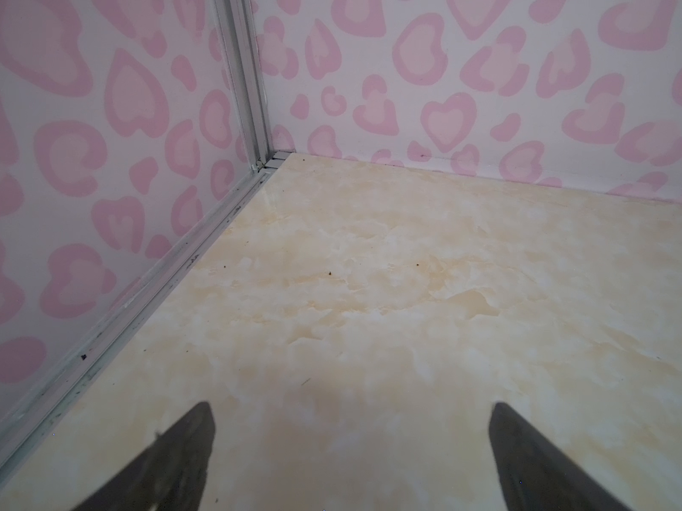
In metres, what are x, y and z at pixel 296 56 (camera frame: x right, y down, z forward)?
(-0.062, -0.264, 0.408)

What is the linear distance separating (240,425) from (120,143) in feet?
0.917

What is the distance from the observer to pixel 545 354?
0.702 ft

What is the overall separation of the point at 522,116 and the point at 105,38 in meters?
0.467

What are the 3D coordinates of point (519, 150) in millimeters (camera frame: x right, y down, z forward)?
(254, -140, 398)

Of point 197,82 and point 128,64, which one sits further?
point 197,82

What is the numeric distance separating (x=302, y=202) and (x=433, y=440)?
0.893ft

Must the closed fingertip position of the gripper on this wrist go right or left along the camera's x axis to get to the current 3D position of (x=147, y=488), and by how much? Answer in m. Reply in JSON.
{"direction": "left", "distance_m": 0.046}

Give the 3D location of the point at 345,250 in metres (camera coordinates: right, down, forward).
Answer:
(0.005, -0.005, 0.300)

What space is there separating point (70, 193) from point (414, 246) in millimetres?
321

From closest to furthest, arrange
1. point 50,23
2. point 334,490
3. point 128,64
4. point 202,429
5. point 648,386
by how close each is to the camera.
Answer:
1. point 202,429
2. point 334,490
3. point 648,386
4. point 50,23
5. point 128,64

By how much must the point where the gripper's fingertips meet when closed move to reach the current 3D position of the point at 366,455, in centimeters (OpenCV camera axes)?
(1.3, 6.3, 7.9)

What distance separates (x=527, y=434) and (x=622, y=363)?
21.2 cm

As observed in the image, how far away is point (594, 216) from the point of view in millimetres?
332

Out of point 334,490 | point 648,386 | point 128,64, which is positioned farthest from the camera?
point 128,64

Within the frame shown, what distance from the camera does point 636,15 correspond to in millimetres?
290

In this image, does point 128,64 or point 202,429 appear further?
point 128,64

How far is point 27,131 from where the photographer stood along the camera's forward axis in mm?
228

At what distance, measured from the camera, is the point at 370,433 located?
18.2 centimetres

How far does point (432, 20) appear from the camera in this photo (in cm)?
34.0

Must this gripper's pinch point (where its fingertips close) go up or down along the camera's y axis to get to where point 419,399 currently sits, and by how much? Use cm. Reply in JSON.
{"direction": "down", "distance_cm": 4.2}

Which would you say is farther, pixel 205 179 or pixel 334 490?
pixel 205 179

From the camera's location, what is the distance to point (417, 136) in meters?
0.426

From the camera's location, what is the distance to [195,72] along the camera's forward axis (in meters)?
0.364

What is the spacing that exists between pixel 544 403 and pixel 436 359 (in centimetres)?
7.3

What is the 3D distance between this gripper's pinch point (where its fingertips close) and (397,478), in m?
0.105

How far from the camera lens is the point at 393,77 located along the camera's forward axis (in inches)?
15.30
